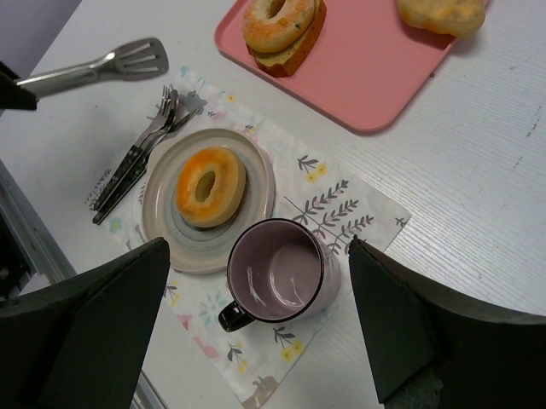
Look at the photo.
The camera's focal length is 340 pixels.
**Next, the distance between the point at (428, 388) and the point at (64, 238). Measure in meters.**
Roughly 0.582 metres

**how far away is the purple mug from the camera in this shot
Measure in meters.**
Roughly 0.365 metres

**How much further from the camera does the point at (360, 25) appear to be than the point at (320, 389), in meters?**
Roughly 0.083 metres

